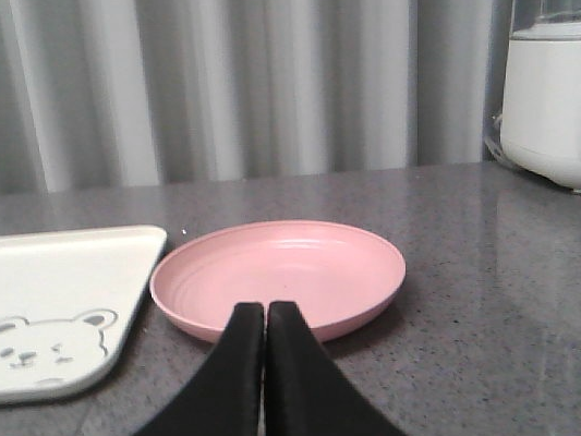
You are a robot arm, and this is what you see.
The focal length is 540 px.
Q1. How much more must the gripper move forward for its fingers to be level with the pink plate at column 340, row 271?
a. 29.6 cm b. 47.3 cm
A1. a

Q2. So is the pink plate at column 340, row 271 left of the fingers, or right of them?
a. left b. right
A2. b

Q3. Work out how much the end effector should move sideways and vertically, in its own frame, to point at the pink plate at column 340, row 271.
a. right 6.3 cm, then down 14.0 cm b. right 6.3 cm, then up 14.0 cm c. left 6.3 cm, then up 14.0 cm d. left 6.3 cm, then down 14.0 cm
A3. a

